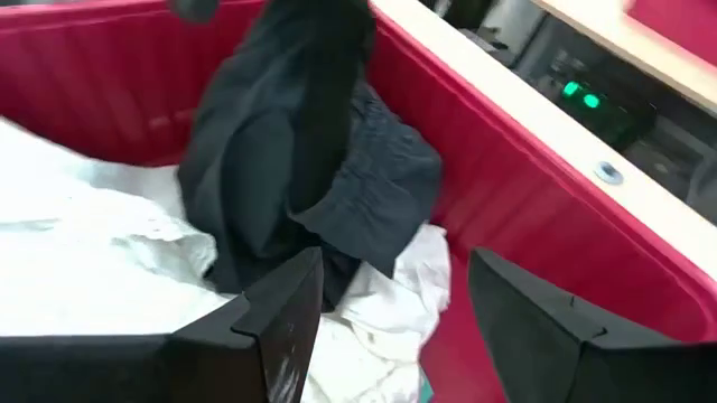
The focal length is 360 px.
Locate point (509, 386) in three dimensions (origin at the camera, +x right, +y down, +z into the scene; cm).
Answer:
(3.4, 4.2, 8.3)

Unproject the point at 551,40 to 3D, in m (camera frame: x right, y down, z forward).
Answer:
(1.289, -1.088, 2.410)

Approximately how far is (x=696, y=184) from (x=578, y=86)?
1.005m

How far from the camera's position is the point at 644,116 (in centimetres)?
228.4

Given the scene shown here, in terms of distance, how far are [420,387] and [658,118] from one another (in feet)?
9.708

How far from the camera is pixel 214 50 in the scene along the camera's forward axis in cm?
41.8

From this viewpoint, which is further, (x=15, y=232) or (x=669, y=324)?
(x=669, y=324)

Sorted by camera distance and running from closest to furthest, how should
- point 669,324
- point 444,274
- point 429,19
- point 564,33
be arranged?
point 669,324, point 444,274, point 429,19, point 564,33

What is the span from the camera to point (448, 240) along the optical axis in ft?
1.654

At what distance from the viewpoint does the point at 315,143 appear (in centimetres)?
31.4

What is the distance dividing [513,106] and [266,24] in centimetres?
75.0

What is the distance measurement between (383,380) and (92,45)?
424 mm

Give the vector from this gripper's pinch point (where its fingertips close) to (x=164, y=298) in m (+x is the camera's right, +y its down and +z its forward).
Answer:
(-0.151, 0.050, 0.150)

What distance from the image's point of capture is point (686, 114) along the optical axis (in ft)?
7.722

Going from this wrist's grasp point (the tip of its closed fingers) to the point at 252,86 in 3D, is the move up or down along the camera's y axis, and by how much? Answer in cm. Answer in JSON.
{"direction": "up", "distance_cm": 11.1}

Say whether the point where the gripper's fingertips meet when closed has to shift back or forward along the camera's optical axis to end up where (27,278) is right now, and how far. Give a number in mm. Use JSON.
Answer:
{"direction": "forward", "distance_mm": 96}

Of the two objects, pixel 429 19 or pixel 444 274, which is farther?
pixel 429 19

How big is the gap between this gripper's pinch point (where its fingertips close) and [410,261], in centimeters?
34.3

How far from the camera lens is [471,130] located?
1.302ft

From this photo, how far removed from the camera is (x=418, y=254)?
1.498ft

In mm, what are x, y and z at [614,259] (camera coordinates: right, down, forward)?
(234, 51, 329)

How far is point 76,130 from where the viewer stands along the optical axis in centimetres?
38.0

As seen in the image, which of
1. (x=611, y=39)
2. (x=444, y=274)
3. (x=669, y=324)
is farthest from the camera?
(x=611, y=39)

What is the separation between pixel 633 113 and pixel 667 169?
2.002ft

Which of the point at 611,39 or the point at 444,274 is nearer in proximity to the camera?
the point at 444,274

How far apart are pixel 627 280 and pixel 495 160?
0.539 feet

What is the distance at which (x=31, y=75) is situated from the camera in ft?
1.061
